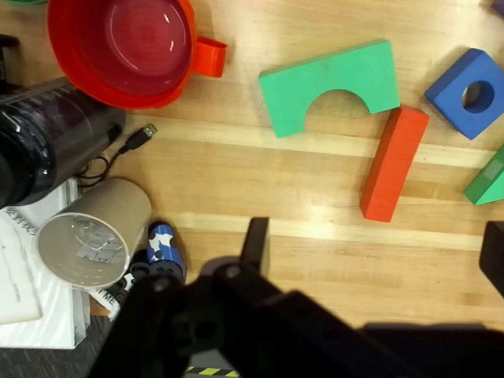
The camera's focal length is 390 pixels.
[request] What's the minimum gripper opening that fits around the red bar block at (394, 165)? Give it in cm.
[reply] 4.6
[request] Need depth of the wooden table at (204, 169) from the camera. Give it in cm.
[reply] 51.1
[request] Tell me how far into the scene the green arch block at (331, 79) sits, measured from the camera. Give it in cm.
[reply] 43.5
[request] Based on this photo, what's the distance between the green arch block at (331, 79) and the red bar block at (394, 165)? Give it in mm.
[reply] 132
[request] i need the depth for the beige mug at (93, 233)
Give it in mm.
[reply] 481
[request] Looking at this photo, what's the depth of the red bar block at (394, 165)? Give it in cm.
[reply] 48.2
